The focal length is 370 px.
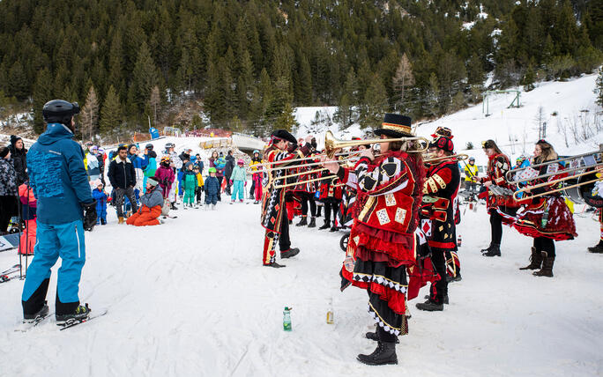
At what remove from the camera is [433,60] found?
66.4 metres

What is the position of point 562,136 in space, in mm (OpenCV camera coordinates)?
(20195, -4066, 28719)

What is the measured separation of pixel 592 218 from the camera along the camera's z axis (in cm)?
1048

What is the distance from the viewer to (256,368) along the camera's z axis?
9.45 ft

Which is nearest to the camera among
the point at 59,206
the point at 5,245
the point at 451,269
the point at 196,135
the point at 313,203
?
the point at 59,206

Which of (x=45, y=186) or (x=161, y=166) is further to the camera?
(x=161, y=166)

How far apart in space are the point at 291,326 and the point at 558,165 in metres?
5.05

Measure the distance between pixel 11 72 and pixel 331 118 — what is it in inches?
2513

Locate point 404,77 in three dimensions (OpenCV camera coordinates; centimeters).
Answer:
(1771, -1908, 6388)

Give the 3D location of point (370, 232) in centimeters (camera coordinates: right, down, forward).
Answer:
(56, 36, 301)

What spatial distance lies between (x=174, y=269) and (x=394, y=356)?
3776 mm

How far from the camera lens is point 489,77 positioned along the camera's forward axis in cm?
6712

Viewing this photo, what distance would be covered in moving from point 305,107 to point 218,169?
55.7m

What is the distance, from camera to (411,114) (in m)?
60.3

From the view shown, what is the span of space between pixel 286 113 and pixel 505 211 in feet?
165

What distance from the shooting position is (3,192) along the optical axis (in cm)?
684

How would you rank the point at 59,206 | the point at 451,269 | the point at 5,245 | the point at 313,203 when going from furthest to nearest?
the point at 313,203 → the point at 5,245 → the point at 451,269 → the point at 59,206

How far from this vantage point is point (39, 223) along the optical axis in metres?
3.59

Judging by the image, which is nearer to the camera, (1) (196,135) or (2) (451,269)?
(2) (451,269)

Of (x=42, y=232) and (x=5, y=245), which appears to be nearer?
(x=42, y=232)

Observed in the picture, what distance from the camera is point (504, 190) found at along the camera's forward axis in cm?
604

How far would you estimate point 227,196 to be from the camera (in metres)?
17.7

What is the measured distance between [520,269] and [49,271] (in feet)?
20.8
